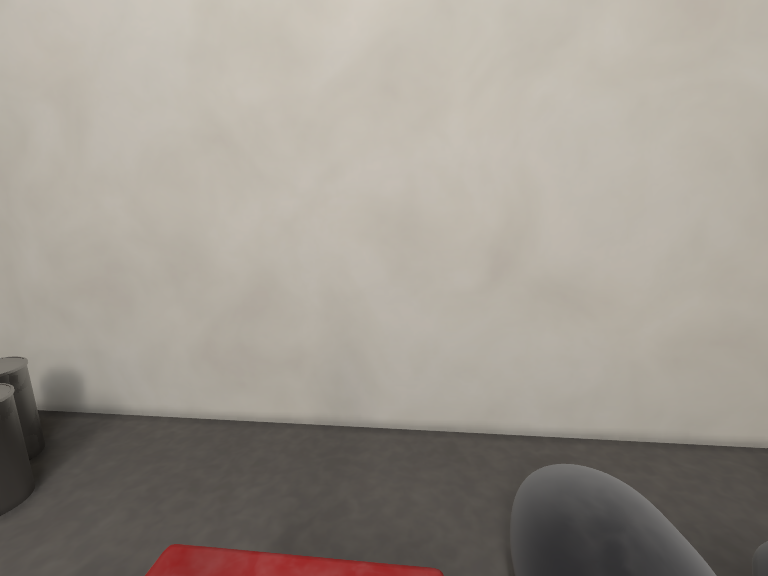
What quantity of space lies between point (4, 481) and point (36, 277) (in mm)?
722

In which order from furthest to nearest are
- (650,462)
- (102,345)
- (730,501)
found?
(102,345), (650,462), (730,501)

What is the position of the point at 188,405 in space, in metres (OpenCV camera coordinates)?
(-0.719, 0.432, 1.452)

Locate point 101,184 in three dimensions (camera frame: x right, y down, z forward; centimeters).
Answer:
(-93.8, -34.3, 131.0)

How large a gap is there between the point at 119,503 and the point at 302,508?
1.613ft

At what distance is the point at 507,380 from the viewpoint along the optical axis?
128.7cm

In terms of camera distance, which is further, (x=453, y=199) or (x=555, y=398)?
(x=555, y=398)

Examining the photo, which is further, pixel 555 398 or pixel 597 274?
pixel 555 398

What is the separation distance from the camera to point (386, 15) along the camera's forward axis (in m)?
1.103

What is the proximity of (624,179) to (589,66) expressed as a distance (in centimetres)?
32.2

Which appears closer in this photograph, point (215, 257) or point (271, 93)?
point (271, 93)

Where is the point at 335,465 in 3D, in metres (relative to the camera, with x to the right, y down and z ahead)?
(-0.146, 0.533, 1.184)

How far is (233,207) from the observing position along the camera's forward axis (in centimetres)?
127.3

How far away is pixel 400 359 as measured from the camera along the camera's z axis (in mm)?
1315

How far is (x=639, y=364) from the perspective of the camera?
1225mm

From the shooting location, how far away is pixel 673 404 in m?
1.239

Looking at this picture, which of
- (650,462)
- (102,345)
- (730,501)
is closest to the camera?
(730,501)

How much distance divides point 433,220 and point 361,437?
753mm

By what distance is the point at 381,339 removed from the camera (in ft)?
4.292

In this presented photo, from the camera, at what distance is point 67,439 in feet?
4.394

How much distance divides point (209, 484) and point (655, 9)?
175.4 cm

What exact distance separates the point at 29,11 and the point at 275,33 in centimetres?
79.0

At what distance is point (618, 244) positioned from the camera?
115.8cm
